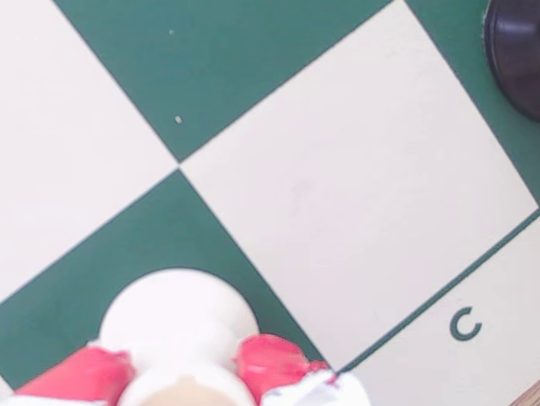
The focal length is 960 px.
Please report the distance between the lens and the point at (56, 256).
Looks like 124 millimeters.

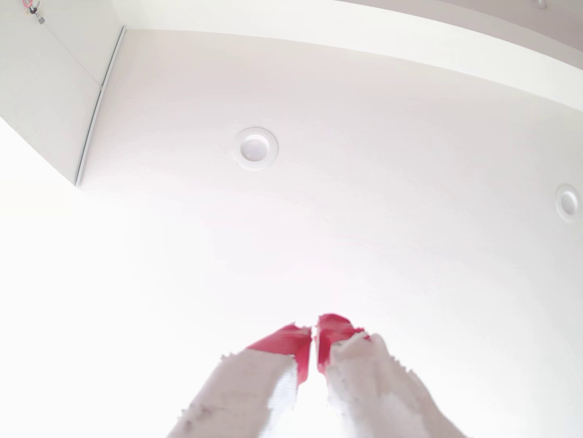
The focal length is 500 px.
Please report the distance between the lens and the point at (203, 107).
Looks like 944 millimeters.

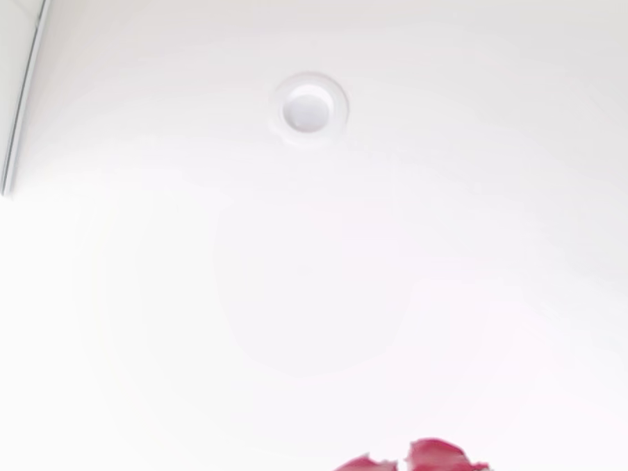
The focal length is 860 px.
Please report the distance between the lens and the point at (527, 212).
Looks like 853 millimeters.

